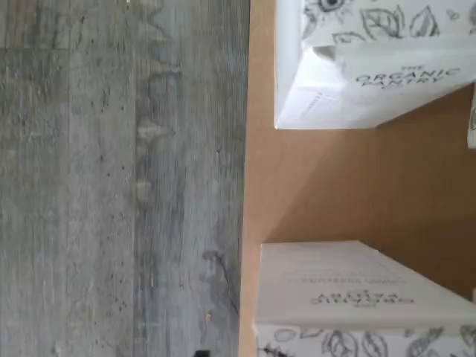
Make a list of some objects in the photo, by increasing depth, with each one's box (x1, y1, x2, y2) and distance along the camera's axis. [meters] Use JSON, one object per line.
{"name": "white printed box", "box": [274, 0, 476, 129], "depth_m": 0.125}
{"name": "white printed box", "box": [254, 242, 476, 357], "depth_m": 0.139}
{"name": "brown cardboard sheet", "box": [239, 0, 476, 357], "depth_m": 0.298}

